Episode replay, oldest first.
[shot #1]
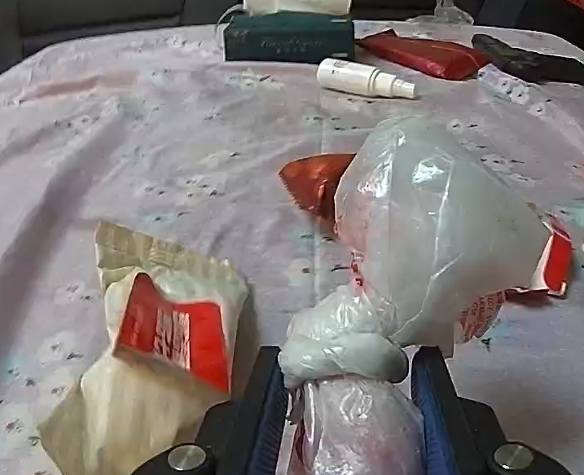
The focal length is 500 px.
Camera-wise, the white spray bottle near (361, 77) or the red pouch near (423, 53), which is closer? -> The white spray bottle.
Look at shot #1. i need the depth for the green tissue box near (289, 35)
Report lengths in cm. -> 51.1 cm.
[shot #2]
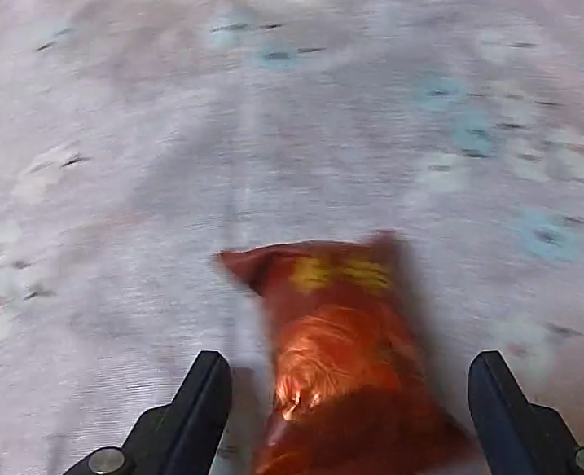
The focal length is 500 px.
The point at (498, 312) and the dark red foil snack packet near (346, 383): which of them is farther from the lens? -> The point at (498, 312).
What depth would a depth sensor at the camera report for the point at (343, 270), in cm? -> 11.2 cm.
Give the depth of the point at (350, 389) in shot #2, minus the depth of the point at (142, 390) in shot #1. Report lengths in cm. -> -4.6 cm.
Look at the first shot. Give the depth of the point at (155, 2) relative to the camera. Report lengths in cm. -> 146.1 cm.
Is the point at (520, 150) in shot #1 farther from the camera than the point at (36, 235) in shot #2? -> Yes.
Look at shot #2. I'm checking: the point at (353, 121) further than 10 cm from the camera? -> Yes.
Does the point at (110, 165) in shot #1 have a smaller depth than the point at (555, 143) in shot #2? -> No.
